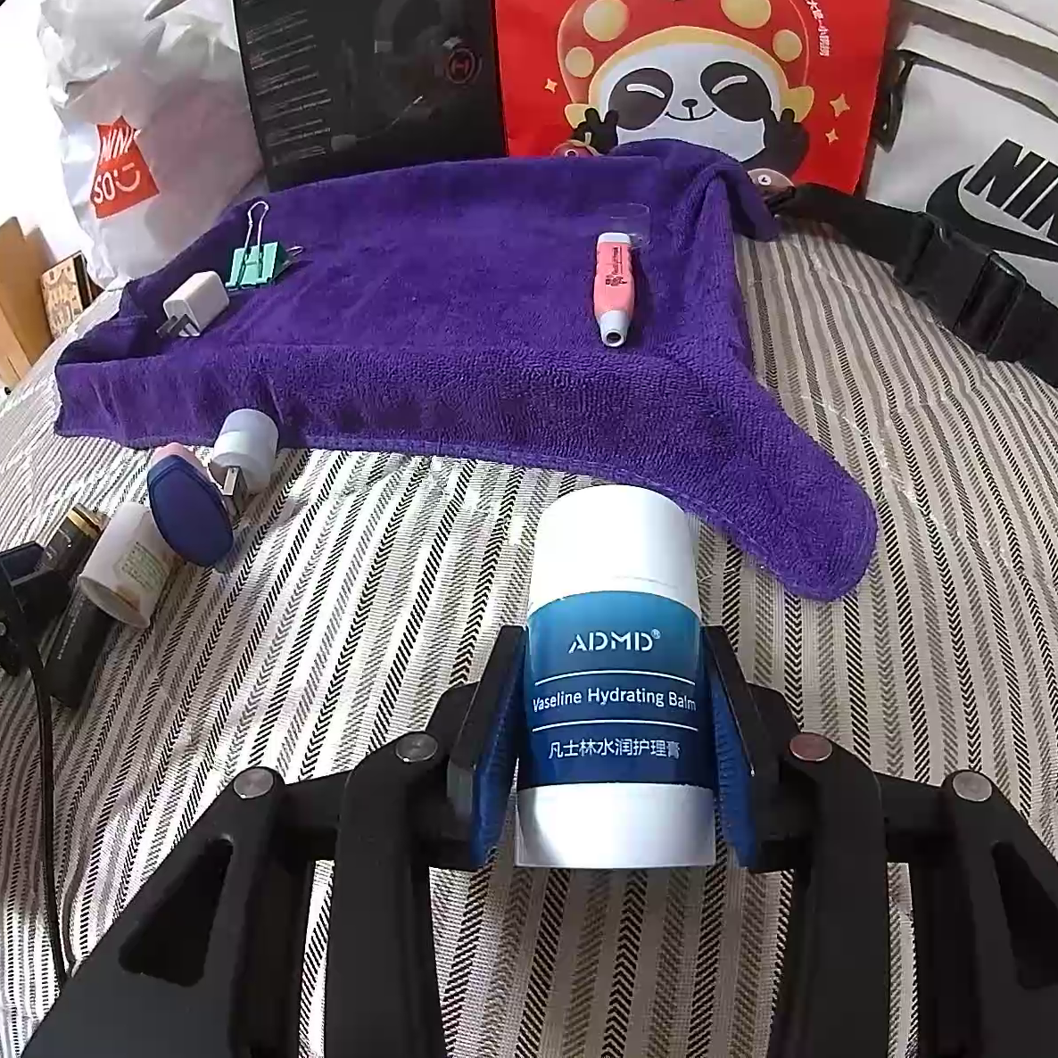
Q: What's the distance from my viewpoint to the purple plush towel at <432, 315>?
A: 8.5 inches
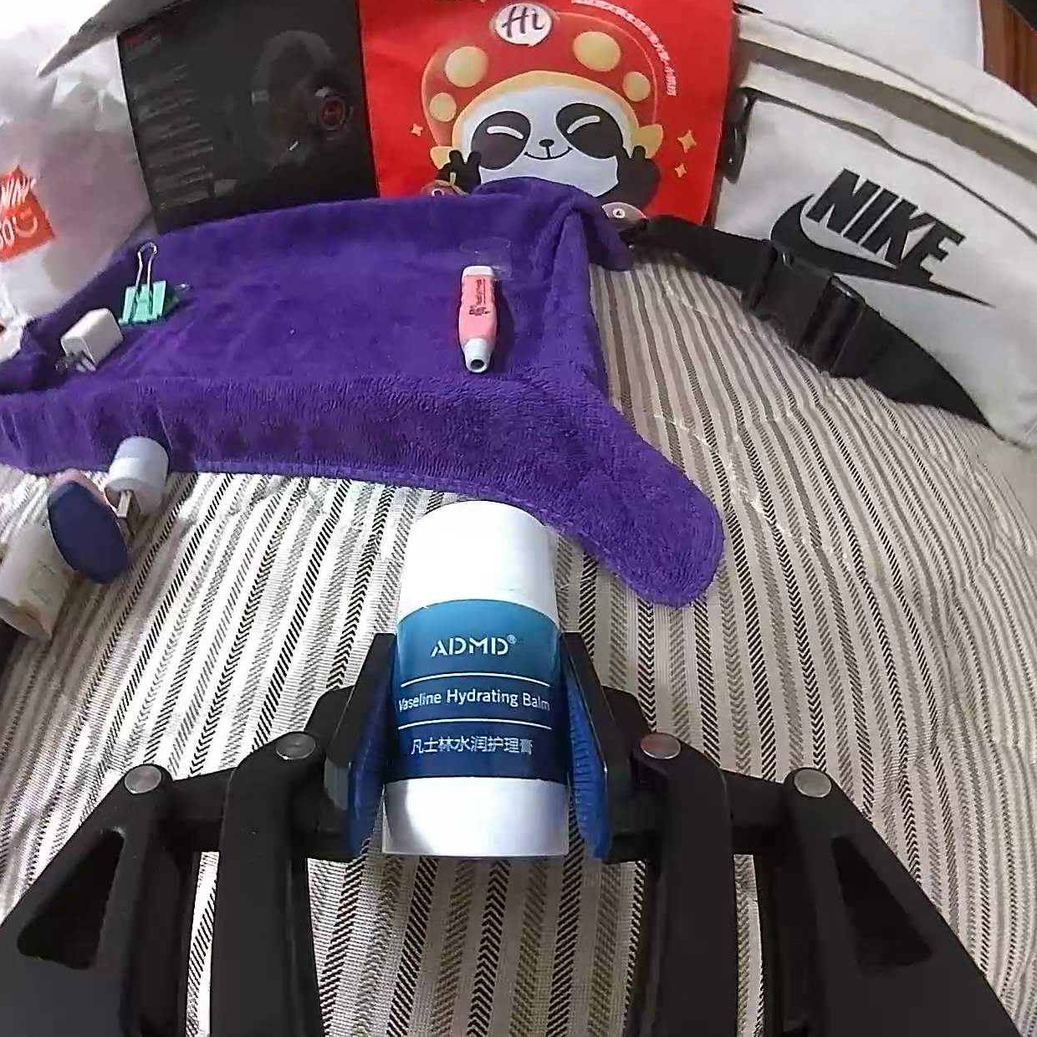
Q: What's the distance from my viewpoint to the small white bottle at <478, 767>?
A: 3.2 inches
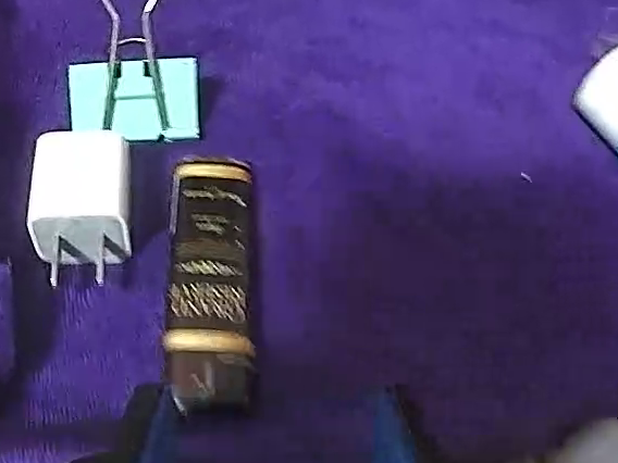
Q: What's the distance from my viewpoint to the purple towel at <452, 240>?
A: 8.2 inches
